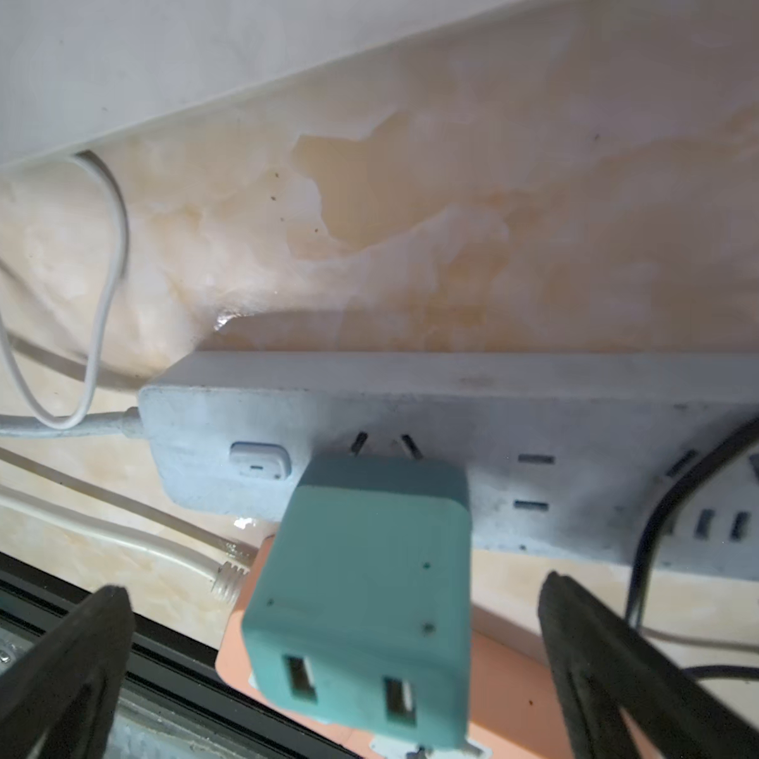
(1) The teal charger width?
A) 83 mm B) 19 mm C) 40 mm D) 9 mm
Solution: C
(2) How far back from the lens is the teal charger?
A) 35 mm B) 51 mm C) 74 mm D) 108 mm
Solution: C
